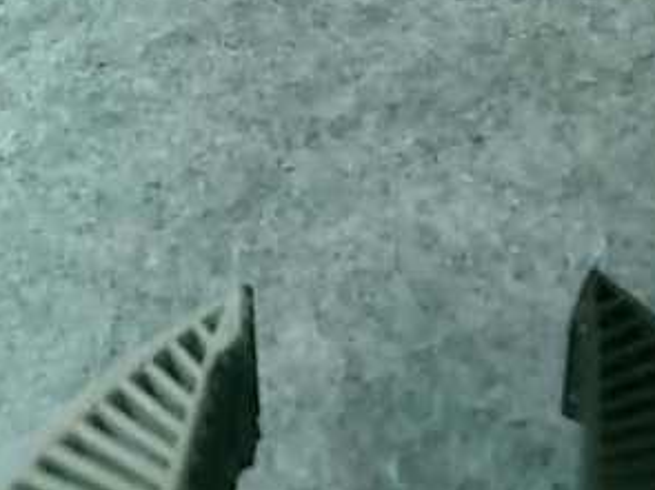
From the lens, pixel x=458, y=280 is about 162 mm away.
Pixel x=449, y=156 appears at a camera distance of 169 mm.
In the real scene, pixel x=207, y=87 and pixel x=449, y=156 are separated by 47 mm, point to point.
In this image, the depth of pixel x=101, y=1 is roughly 192 mm.
